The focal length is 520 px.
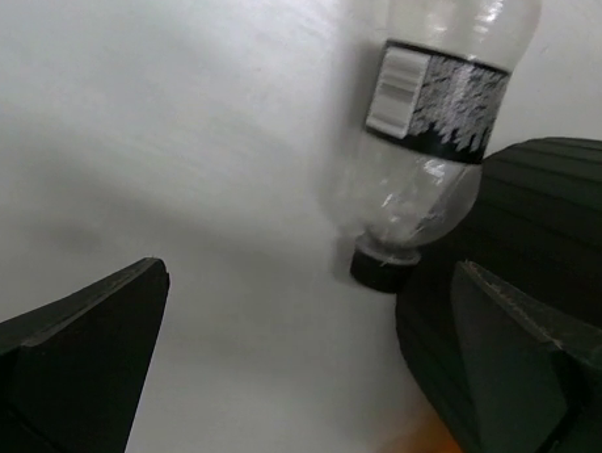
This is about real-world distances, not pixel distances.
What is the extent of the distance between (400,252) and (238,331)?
9.4 centimetres

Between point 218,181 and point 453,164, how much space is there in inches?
4.19

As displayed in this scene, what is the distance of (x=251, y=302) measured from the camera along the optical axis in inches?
10.50

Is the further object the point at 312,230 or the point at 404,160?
the point at 312,230

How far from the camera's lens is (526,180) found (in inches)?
9.27

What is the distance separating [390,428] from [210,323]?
139 mm

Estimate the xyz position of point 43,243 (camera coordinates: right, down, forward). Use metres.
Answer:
(-0.113, 0.007, 0.230)

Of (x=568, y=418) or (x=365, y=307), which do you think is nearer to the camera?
(x=568, y=418)

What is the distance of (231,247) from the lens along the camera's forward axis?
254 mm

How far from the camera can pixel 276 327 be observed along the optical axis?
0.275m

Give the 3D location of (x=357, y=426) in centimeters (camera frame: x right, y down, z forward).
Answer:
(3.4, 12.0, 31.2)

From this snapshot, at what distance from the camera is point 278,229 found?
25.8cm

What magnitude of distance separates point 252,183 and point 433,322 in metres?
0.109

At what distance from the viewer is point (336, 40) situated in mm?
236

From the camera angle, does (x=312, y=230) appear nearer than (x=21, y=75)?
No

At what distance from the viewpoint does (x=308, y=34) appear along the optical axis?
232 mm

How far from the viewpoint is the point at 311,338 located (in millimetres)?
283
